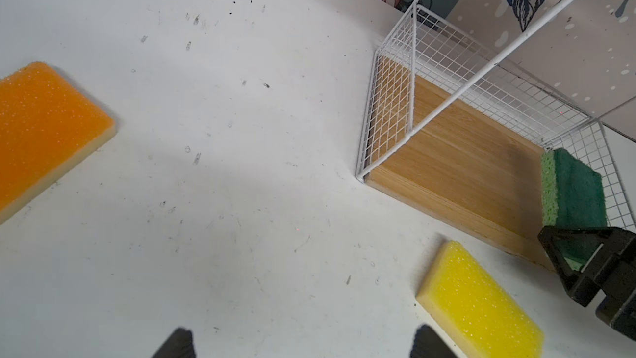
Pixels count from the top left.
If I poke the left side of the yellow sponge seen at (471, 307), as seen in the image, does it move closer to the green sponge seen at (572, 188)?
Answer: yes
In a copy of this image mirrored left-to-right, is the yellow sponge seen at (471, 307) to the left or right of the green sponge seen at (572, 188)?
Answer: right
